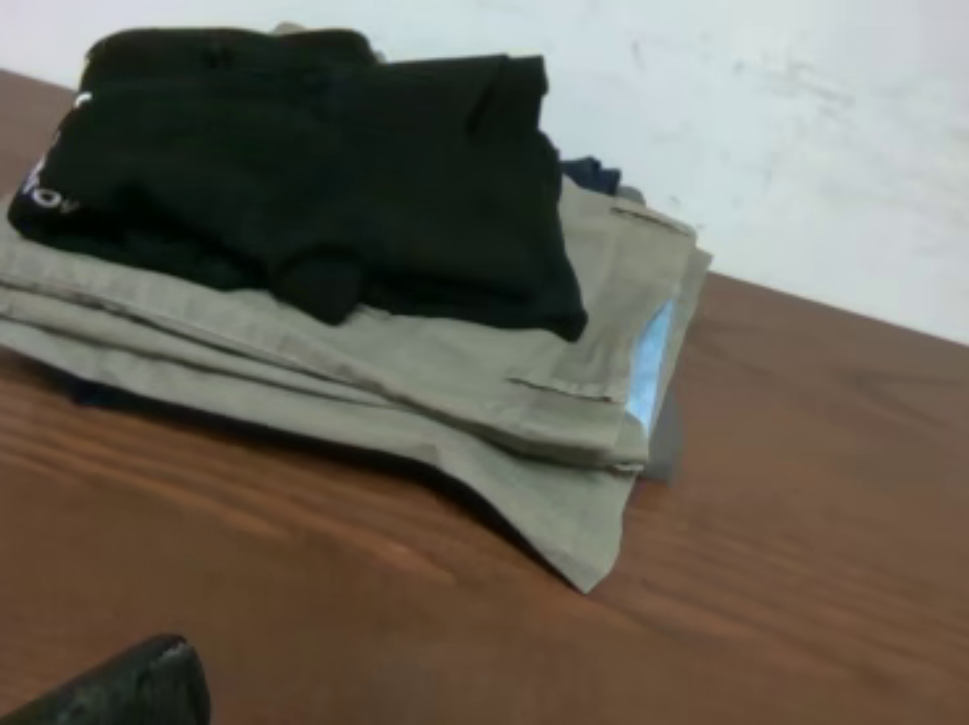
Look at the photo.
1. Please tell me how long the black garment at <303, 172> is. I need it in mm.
205mm
